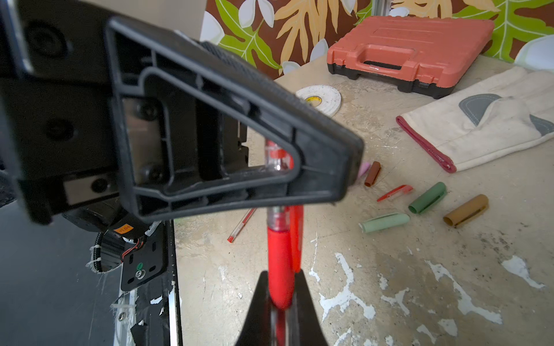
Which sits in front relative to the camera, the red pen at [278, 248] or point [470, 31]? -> The red pen at [278, 248].
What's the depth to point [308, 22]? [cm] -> Approx. 54.4 centimetres.
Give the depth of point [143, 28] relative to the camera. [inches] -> Approx. 2.3 inches.
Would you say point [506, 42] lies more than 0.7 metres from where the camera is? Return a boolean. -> False
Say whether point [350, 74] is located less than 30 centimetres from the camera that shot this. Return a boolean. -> False
